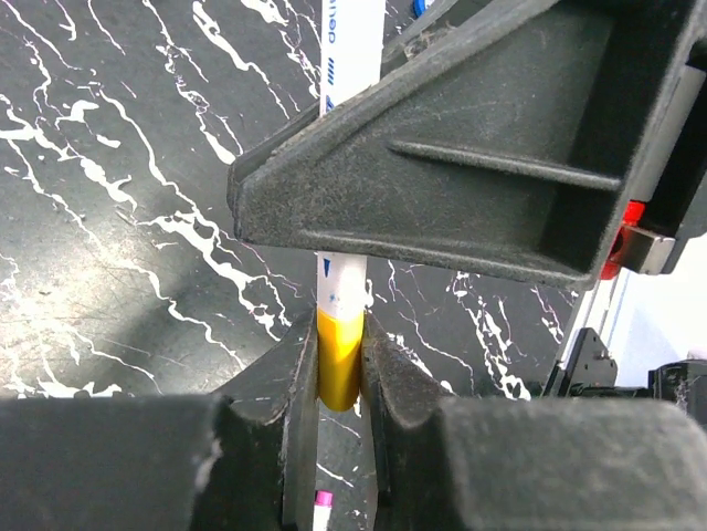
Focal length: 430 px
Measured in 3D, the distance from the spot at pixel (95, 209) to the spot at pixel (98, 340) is 7 cm.
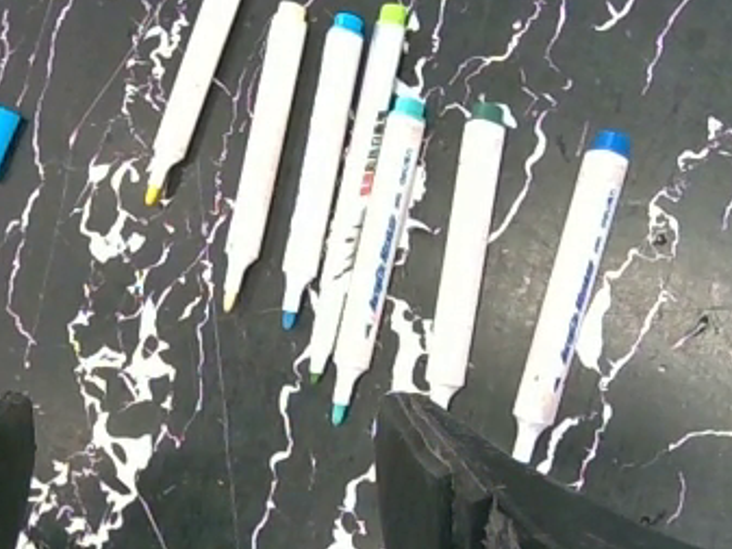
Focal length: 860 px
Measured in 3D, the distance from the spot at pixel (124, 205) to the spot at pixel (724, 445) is 22 cm.
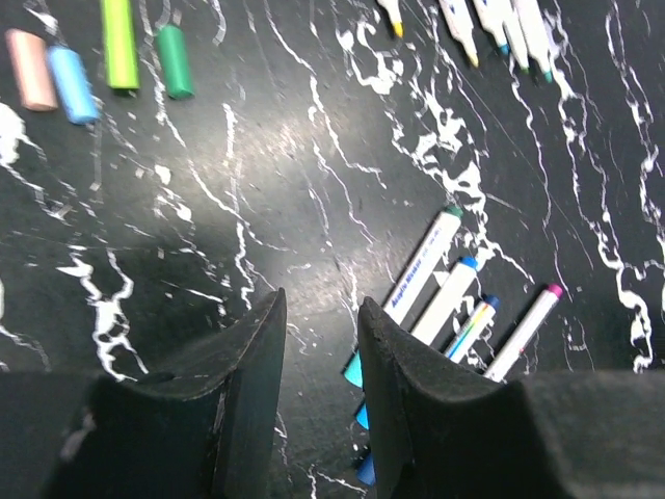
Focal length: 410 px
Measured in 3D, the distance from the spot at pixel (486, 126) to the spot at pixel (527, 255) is 9 cm.
